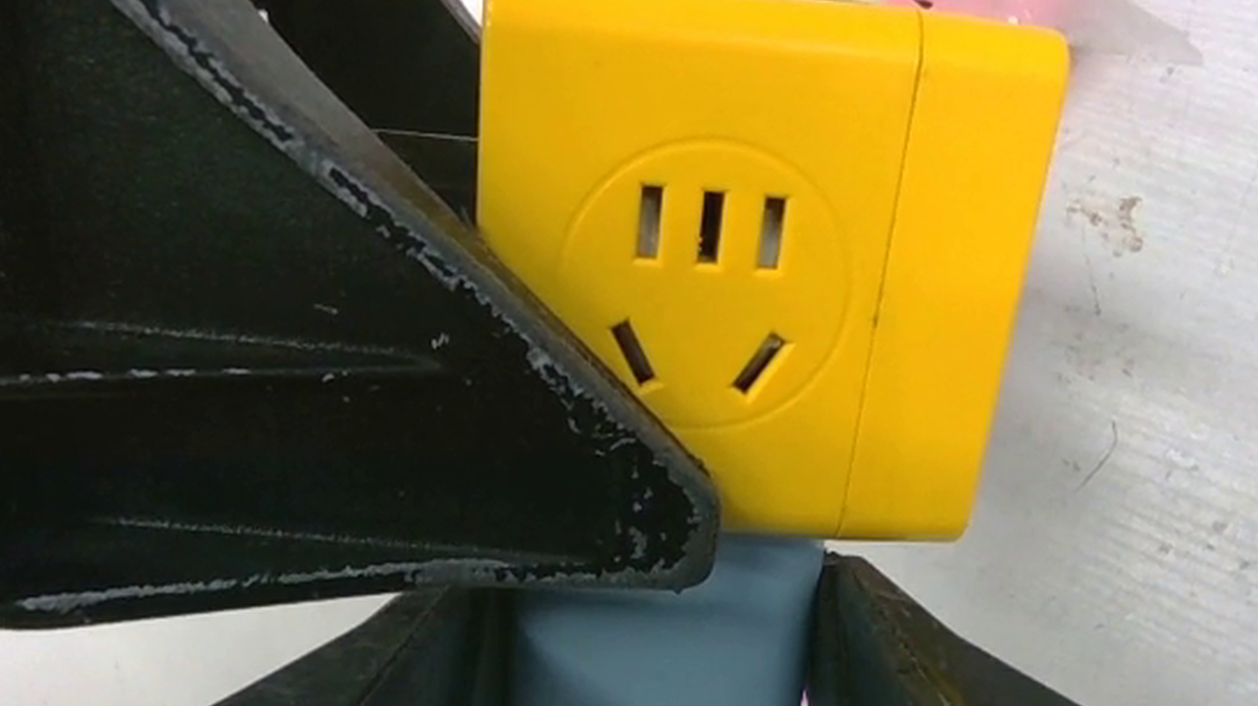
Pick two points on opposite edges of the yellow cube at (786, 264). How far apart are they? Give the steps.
Physical size ≈ 5.6 cm
Opposite edges: (484, 229), (1018, 291)
Apparent size = √((1018 − 484)² + (291 − 229)²) = 538 px
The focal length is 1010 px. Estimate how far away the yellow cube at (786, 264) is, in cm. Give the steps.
Distance from the camera = focal length × physical size ÷ apparent size = 1010 × 5.6 ÷ 538 = 10.5 cm
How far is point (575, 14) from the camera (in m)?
0.094
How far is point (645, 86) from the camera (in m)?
0.096
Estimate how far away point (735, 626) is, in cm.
12.7
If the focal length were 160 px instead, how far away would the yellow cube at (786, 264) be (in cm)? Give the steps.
Distance from the camera = focal length × physical size ÷ apparent size = 160 × 5.6 ÷ 538 = 1.7 cm
